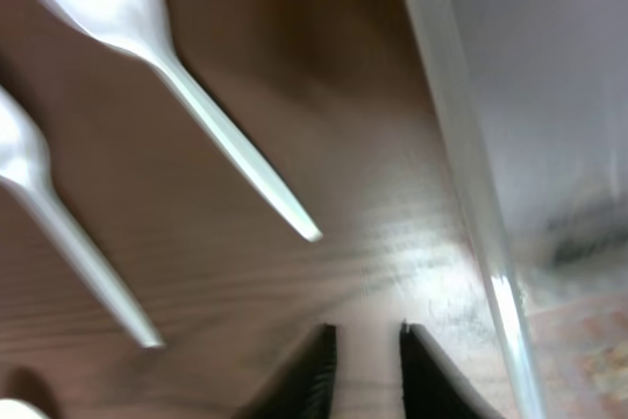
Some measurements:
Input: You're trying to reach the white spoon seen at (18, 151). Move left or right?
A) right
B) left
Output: B
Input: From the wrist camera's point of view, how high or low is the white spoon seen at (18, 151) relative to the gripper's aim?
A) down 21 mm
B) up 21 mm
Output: B
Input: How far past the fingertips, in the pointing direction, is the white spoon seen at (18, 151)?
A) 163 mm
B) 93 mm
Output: B
